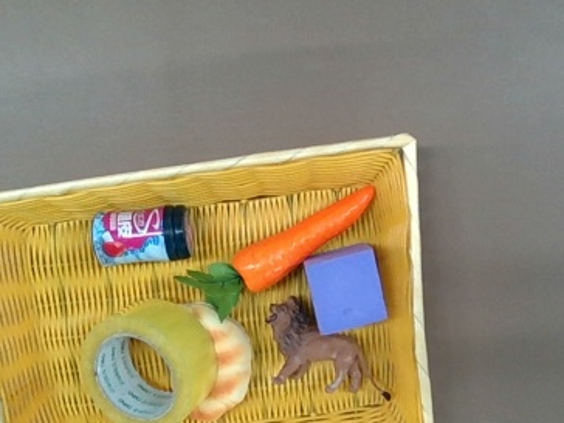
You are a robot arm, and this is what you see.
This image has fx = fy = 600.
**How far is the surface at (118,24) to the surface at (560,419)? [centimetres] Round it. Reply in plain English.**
About 56cm.

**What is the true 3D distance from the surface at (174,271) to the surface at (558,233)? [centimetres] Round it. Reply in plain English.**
It comes to 36cm.

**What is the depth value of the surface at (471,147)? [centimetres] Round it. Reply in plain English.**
55cm from the camera.

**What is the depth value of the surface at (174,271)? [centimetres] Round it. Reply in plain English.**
I'd estimate 56cm.

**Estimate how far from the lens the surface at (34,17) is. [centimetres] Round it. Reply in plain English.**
Its depth is about 55cm.

